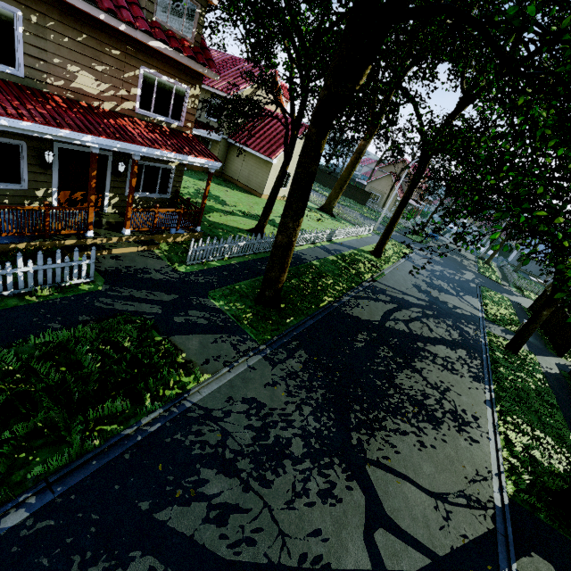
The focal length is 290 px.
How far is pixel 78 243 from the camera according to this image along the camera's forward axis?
8836 mm

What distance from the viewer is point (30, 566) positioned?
353 centimetres

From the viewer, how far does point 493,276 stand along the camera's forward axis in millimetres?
37156

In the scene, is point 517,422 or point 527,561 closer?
point 527,561

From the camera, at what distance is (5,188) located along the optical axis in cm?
834

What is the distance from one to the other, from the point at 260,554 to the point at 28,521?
130 inches

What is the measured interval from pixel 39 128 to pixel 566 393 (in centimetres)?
2242

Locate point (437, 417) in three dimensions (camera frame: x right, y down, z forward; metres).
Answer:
(4.72, 4.08, 8.85)

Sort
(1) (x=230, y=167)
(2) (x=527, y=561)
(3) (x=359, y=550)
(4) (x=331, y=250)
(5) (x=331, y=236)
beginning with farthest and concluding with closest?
(1) (x=230, y=167) → (5) (x=331, y=236) → (4) (x=331, y=250) → (2) (x=527, y=561) → (3) (x=359, y=550)

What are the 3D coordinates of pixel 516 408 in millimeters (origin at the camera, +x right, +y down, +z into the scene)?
(8785, 4673, 10875)

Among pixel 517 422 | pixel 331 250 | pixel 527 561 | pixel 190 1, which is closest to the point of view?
pixel 527 561

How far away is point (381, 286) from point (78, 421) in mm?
15727

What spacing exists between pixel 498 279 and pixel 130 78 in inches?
1669

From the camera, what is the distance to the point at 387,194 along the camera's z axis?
50250 mm

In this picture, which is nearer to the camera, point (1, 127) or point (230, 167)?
point (1, 127)

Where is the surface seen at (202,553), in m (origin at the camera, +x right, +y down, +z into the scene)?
(-1.21, 3.95, 4.20)

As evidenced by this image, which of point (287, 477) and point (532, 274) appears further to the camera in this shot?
point (532, 274)

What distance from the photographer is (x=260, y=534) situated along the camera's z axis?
4.65 metres

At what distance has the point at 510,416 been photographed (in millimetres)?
10320

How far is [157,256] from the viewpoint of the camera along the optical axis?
10.4 metres

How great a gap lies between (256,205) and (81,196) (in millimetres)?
13236

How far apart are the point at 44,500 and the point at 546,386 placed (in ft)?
60.8

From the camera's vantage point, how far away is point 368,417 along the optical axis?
775 centimetres
